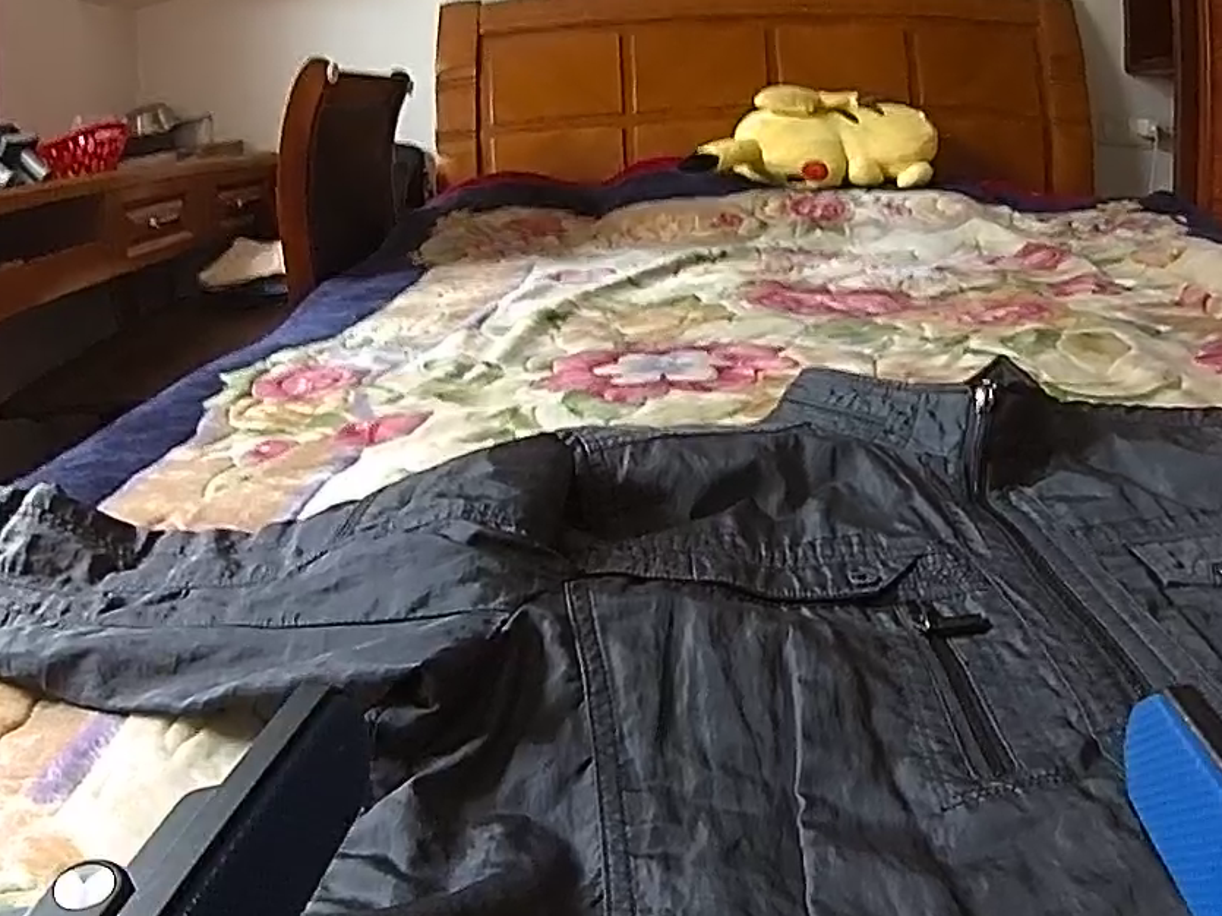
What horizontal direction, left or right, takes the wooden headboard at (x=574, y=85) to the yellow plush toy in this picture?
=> right
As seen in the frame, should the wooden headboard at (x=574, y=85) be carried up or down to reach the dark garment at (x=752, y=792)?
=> down
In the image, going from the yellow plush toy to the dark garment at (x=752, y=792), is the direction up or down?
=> down
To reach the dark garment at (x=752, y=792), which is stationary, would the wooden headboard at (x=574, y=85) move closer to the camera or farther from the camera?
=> closer
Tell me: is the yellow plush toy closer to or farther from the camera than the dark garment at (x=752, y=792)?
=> farther
